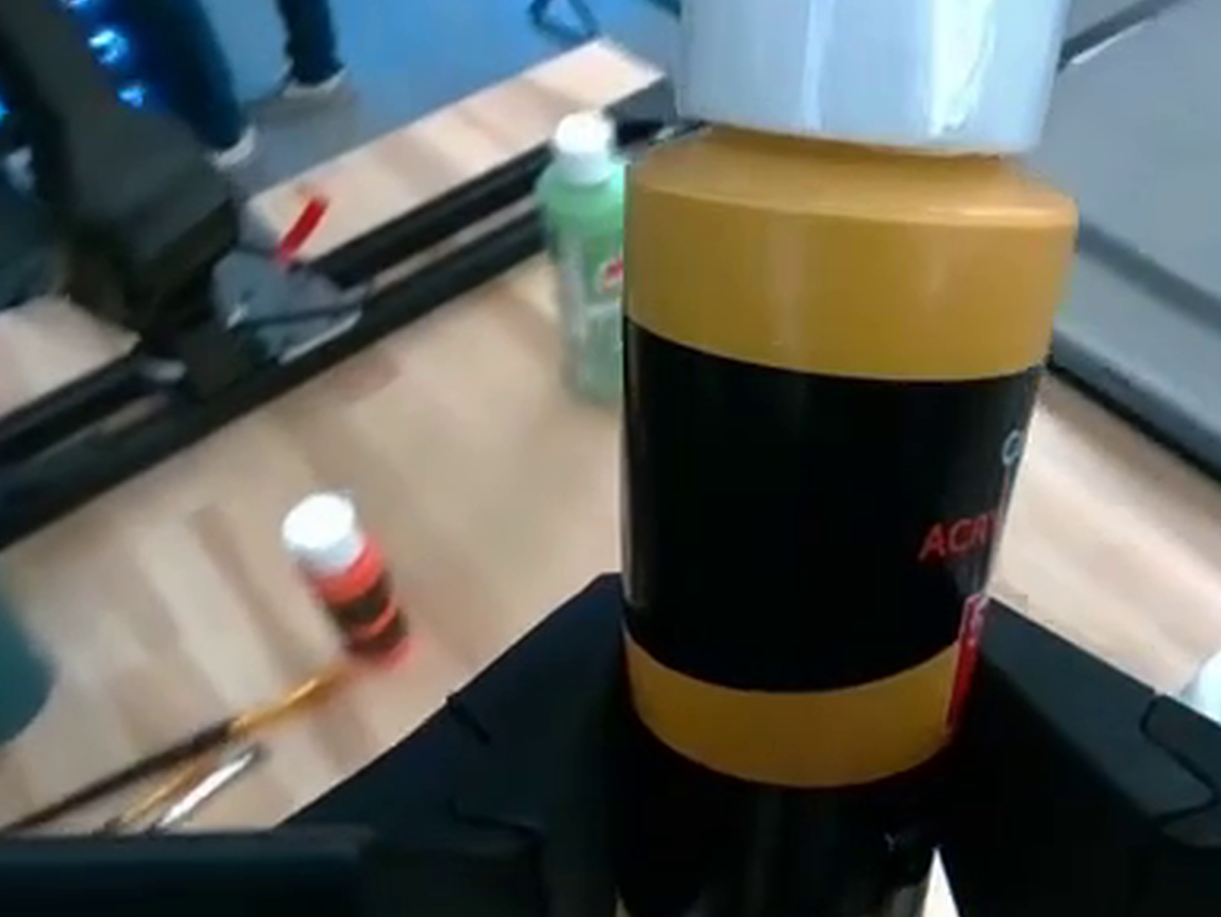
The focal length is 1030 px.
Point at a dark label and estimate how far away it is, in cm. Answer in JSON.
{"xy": [814, 482], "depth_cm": 7.0}
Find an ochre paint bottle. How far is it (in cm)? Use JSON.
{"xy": [849, 238], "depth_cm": 6.4}
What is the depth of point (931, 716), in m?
0.080
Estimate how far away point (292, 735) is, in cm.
46.8
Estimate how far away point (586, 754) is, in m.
0.072
